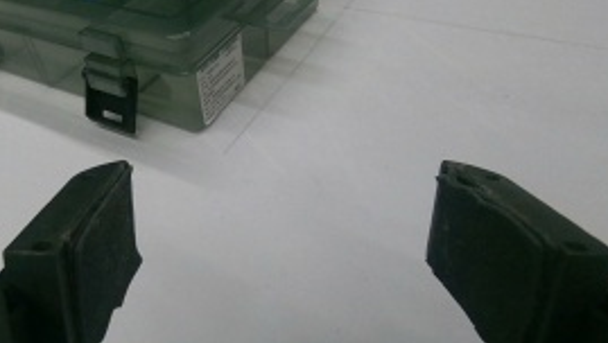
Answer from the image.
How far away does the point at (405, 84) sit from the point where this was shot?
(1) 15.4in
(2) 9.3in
2
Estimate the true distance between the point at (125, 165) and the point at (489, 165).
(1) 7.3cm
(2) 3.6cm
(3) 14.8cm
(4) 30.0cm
3
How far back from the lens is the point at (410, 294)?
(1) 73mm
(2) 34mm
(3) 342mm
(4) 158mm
4
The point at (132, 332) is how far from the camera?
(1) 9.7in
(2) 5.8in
2
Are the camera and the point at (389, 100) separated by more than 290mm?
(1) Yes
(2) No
2
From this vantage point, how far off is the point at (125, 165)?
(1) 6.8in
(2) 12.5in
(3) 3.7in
3
